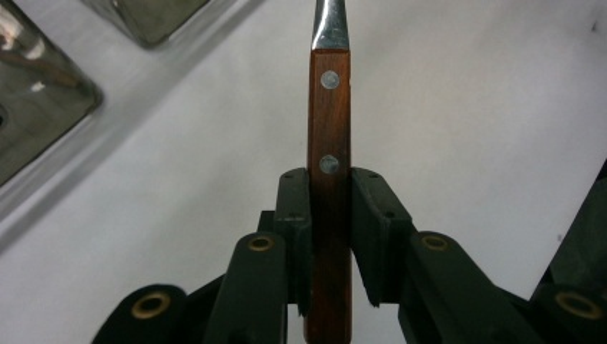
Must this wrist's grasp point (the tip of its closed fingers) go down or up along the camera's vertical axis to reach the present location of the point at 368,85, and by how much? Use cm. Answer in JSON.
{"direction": "up", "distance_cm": 5.9}

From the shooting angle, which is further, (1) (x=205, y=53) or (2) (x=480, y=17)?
(2) (x=480, y=17)

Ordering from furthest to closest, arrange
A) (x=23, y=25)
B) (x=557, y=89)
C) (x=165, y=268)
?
(x=557, y=89)
(x=165, y=268)
(x=23, y=25)

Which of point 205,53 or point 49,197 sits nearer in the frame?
point 49,197

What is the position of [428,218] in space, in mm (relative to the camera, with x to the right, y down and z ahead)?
(67, 25, 166)

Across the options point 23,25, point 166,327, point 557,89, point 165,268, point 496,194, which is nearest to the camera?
point 166,327

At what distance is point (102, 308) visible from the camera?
0.144 meters

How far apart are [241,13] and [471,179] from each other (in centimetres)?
16.9

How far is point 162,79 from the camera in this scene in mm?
176

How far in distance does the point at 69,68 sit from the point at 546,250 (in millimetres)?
257

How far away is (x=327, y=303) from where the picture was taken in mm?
89

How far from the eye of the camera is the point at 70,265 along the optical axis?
0.148m

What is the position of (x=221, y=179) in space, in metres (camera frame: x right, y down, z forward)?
(-0.043, 0.004, 0.164)

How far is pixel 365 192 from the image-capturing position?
0.081m

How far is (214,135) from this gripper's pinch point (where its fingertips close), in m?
0.086

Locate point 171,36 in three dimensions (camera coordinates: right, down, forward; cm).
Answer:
(-7.9, -8.1, 18.4)

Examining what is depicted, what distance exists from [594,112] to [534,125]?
0.140 feet

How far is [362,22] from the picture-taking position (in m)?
0.196

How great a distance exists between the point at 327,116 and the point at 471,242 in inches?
4.95

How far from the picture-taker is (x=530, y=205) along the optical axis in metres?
0.172

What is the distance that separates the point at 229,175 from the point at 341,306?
9.8 cm

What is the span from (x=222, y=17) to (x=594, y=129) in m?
0.237

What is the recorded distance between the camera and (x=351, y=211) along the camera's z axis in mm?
89

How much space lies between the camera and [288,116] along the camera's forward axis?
0.176 m

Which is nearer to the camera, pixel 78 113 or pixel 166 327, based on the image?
pixel 166 327

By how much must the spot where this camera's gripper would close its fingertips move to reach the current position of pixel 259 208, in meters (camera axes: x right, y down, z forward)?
(-0.032, 0.011, 0.048)

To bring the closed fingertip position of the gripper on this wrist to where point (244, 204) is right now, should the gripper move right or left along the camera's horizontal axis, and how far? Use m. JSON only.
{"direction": "left", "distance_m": 0.040}
